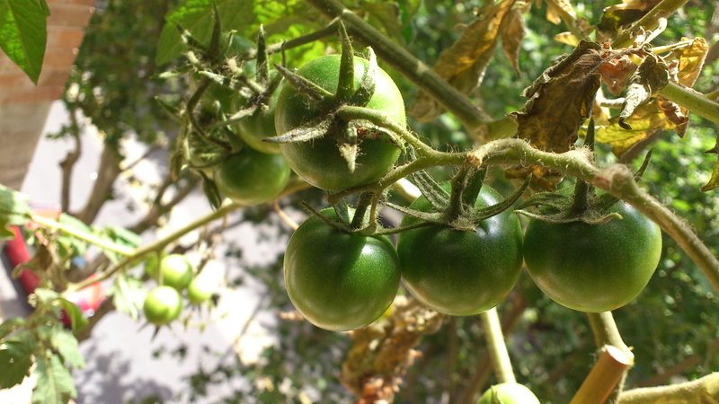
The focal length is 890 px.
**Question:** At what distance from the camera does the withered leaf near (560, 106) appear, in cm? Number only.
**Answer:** 26.3

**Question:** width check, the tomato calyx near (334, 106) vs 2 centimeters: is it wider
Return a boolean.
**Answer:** true

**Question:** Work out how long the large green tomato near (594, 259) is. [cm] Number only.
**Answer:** 3.9

